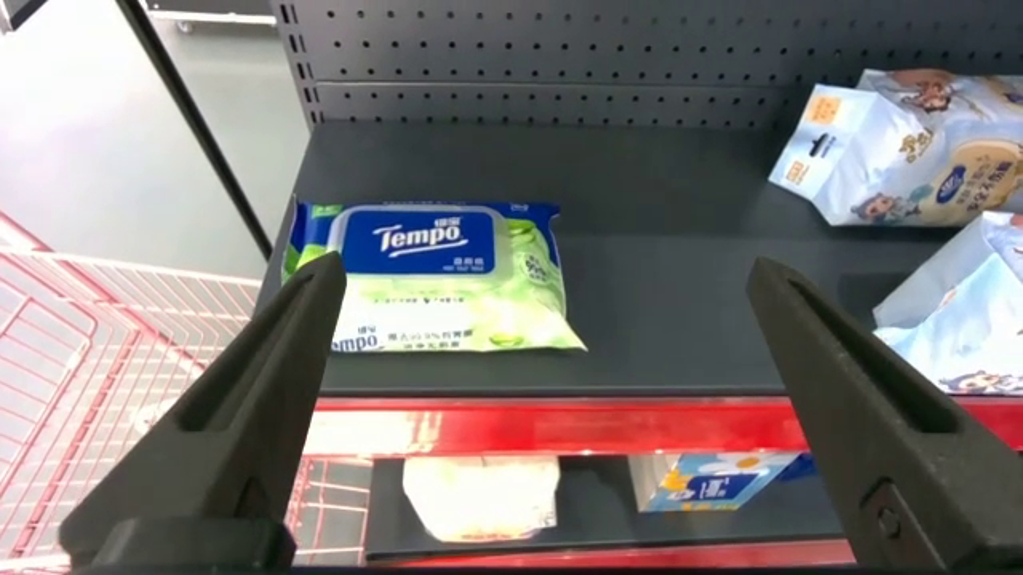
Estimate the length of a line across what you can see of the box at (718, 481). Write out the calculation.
True size ≈ 15.4 cm
Edge pixels: (634, 483), (771, 480)
Size in pixels = √((771 - 634)² + (483 - 480)²) = 137 px
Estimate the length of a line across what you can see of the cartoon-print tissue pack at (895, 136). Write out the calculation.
True size ≈ 11.5 cm
Edge pixels: (895, 72), (895, 224)
Size in pixels = 224 - 72 = 152 px
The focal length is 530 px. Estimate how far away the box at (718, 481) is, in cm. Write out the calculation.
Distance from the camera = focal length × true size / size in pixels = 530 × 15.4 / 137 = 59.6 cm
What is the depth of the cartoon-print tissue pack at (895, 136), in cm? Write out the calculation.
Distance from the camera = focal length × true size / size in pixels = 530 × 11.5 / 152 = 40.1 cm
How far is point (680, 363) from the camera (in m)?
0.348
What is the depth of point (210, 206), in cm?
142.3
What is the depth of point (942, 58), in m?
0.462
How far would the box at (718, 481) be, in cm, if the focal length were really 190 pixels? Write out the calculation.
Distance from the camera = focal length × true size / size in pixels = 190 × 15.4 / 137 = 21.4 cm
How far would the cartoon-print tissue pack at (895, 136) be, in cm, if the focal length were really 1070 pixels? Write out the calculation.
Distance from the camera = focal length × true size / size in pixels = 1070 × 11.5 / 152 = 81.0 cm
